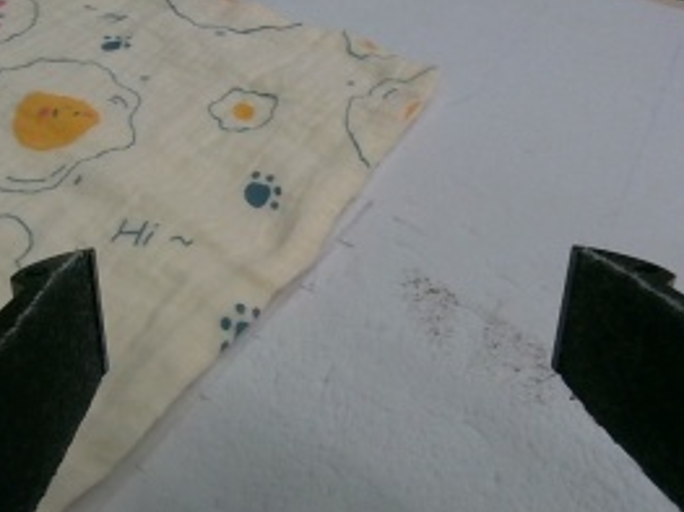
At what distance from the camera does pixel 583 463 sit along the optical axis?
15.1 centimetres

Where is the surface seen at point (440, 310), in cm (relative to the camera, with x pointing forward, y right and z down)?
(17.7, 2.9, 1.7)

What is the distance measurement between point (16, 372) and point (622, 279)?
0.09 meters

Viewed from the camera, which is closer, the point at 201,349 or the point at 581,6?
the point at 201,349

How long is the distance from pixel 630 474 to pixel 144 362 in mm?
128

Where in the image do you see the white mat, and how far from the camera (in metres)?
(563, 113), 0.261 metres

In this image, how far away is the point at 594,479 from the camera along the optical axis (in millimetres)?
148

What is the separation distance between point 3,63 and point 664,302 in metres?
0.27

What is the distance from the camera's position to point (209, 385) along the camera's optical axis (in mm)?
148

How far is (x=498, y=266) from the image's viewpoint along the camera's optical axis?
0.19m

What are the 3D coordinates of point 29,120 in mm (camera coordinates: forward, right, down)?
(211, -124, -54)

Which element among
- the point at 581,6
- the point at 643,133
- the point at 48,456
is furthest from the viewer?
the point at 581,6

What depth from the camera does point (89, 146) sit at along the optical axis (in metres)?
0.20

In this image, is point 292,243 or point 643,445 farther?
point 292,243

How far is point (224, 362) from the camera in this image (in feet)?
0.50

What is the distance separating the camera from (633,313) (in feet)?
0.28

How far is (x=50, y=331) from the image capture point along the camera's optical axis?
0.258 feet

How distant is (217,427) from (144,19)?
0.732 ft
